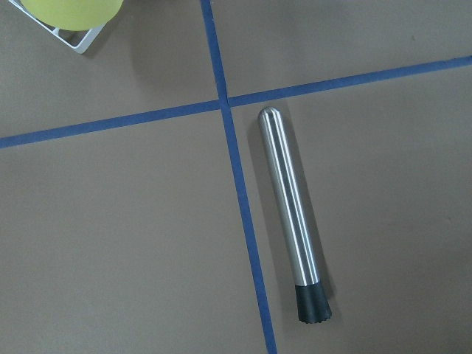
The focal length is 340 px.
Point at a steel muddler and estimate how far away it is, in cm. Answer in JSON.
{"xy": [291, 221], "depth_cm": 32.9}
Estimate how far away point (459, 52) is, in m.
0.36
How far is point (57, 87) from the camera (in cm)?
33.4
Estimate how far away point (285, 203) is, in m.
0.33
